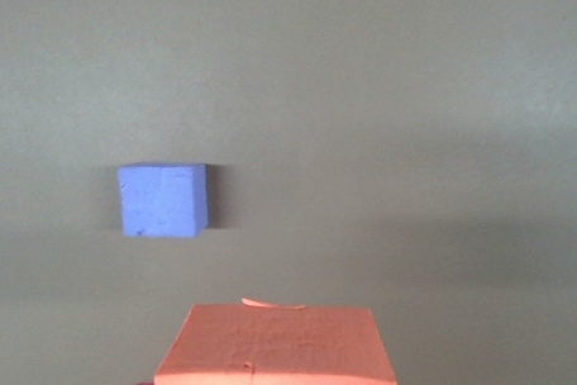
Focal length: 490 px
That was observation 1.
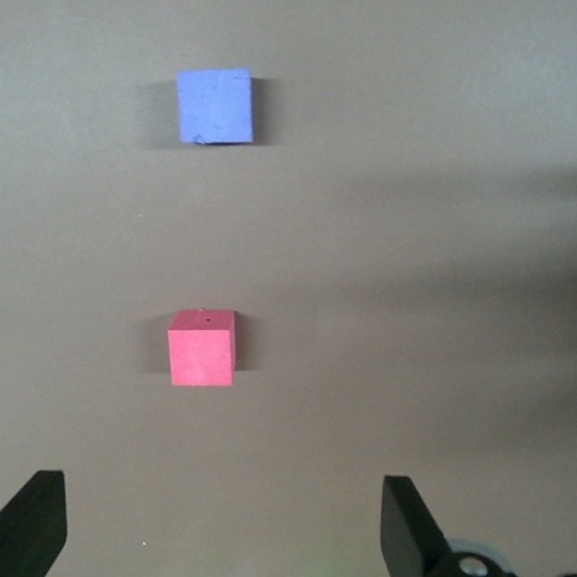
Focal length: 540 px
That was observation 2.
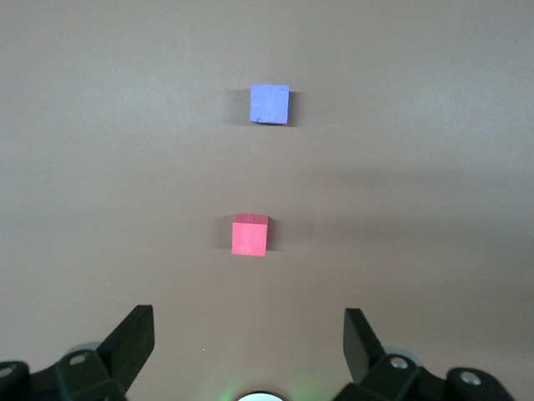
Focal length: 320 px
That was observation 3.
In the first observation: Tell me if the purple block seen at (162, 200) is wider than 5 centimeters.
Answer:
yep
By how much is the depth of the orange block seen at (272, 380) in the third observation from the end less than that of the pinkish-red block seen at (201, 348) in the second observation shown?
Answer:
39.8 centimeters
